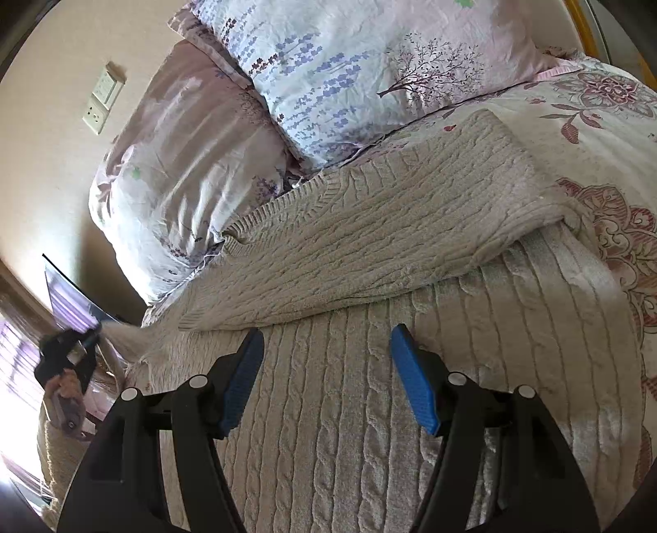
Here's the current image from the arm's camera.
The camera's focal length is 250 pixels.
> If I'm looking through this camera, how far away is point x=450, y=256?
12 cm
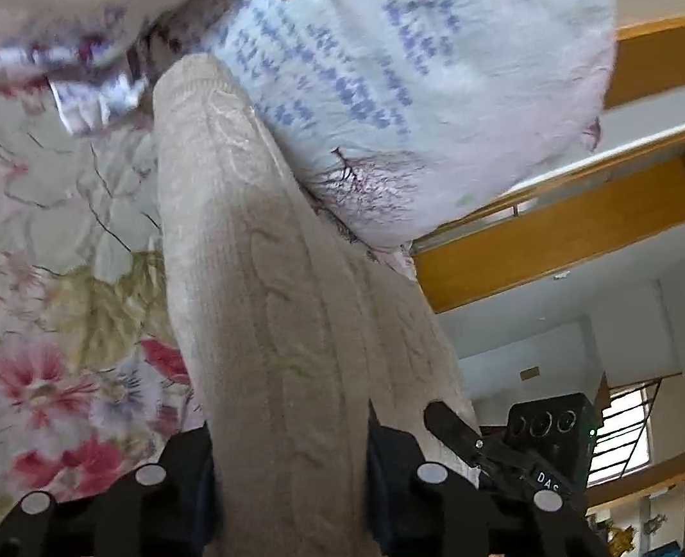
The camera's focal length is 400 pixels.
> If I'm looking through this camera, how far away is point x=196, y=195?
12 cm
